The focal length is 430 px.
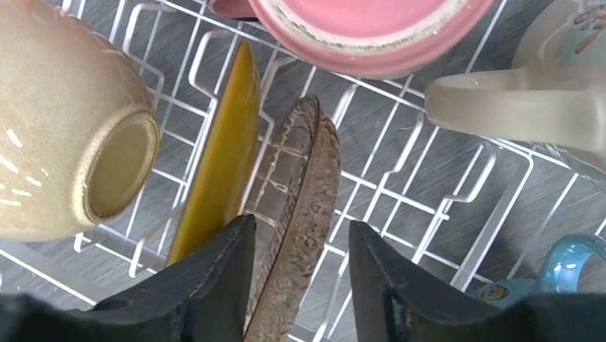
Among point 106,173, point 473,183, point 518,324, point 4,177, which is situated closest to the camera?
point 518,324

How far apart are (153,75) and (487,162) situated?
22.5cm

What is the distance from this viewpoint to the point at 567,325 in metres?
0.032

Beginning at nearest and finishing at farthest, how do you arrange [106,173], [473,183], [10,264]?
[106,173], [473,183], [10,264]

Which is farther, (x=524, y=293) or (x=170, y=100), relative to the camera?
(x=170, y=100)

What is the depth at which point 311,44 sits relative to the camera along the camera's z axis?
13.5 cm

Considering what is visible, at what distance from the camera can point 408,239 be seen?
269mm

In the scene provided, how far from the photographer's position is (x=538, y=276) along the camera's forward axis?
0.231 m

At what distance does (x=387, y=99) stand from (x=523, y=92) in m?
0.115

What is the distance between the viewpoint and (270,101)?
0.893ft

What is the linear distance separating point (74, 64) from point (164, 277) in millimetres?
125

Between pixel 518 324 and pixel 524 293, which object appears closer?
pixel 518 324

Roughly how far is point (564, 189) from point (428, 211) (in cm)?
7.7

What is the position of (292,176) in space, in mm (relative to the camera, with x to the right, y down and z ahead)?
(-3, 2, 145)

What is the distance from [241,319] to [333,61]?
8.3cm

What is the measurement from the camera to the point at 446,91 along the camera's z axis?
0.587ft

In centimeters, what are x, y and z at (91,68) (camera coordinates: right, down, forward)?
(-8.8, -4.3, 17.9)

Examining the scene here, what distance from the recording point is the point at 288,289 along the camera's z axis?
0.142 metres

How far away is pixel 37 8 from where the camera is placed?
18.1cm

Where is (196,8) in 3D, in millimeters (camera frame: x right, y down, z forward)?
(-68, -105, 277)

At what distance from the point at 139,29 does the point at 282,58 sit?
112mm

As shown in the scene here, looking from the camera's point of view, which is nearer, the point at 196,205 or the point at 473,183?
the point at 196,205

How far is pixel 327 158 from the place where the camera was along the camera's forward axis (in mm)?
147
